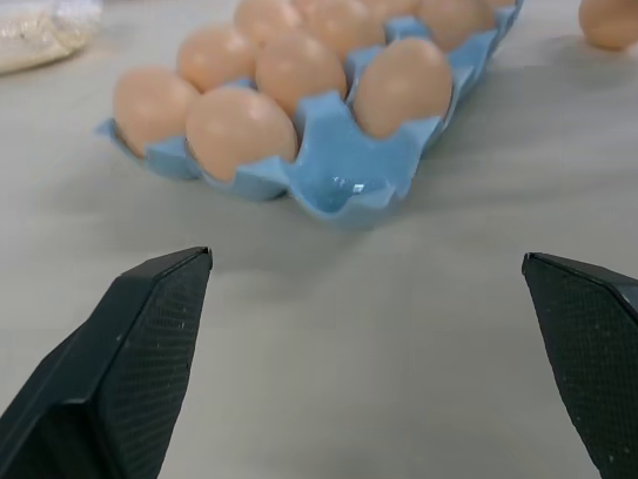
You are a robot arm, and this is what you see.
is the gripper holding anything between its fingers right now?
no, it's empty
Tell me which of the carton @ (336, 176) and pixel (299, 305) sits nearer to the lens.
Pixel (299, 305)
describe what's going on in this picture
a blue egg tray filled with brown eggs sits on a pale surface, with an empty cup at its near corner. another egg lies off to the right, and part of a clear plastic-looking package shows at the top left. two black gripper fingers are spread open in the foreground.
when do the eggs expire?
can't tell from the photo
